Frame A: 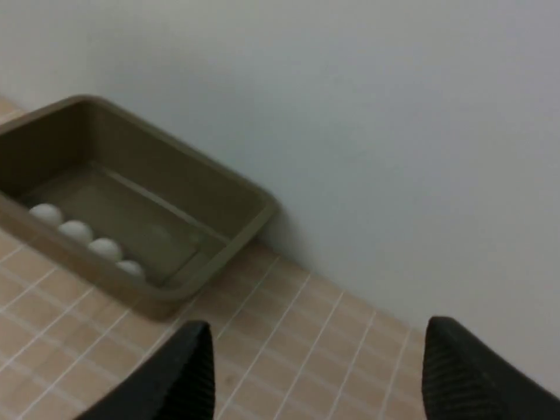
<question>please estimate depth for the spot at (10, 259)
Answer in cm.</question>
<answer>58.6 centimeters</answer>
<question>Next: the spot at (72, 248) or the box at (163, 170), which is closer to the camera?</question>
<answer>the spot at (72, 248)</answer>
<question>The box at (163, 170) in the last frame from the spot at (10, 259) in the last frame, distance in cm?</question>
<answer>20.5 centimeters</answer>
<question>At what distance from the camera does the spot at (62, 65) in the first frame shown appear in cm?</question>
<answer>71.1 centimeters</answer>
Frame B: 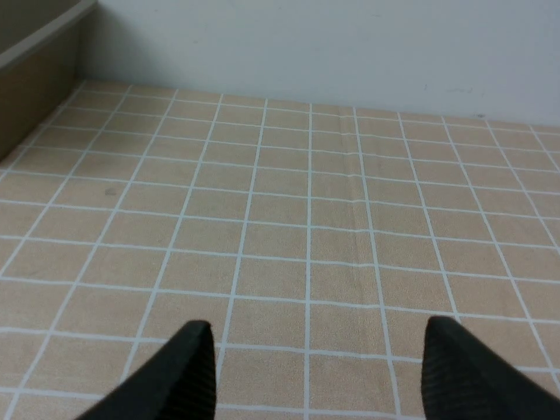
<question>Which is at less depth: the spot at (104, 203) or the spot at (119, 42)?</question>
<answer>the spot at (104, 203)</answer>
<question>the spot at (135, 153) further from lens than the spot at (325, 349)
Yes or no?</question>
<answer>yes</answer>
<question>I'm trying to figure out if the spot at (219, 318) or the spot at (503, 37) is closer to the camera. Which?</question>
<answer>the spot at (219, 318)</answer>
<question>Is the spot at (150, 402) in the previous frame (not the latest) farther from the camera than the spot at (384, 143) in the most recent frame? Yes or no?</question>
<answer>no</answer>
